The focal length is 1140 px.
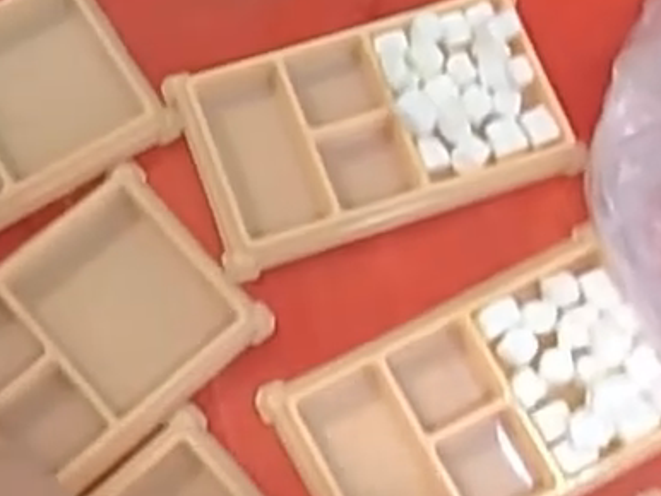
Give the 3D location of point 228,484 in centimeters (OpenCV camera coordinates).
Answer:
(-3.3, 7.8, 37.5)

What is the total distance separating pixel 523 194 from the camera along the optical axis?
42.7cm

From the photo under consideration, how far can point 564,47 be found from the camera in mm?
460

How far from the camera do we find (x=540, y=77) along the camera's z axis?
42.4cm

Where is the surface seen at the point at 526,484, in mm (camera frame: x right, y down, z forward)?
(65, 78, 387)

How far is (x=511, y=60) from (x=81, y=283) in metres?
0.176

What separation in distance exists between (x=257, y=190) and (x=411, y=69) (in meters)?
0.074

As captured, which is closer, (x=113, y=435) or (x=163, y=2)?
(x=113, y=435)

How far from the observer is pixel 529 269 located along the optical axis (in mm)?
405

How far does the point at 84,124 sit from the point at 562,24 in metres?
0.194

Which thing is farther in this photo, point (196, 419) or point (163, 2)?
point (163, 2)

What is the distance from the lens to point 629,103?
14.95 inches

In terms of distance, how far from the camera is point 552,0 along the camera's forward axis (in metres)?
0.459

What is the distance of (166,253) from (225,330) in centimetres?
3.6

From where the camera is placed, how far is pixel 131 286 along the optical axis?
0.391 meters

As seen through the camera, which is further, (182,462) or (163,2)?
(163,2)

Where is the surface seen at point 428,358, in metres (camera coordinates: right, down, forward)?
(0.034, 0.038, 0.403)

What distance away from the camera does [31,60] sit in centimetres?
41.1

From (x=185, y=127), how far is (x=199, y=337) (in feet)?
0.266

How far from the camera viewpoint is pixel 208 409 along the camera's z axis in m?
0.387

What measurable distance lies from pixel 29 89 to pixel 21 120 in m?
0.014
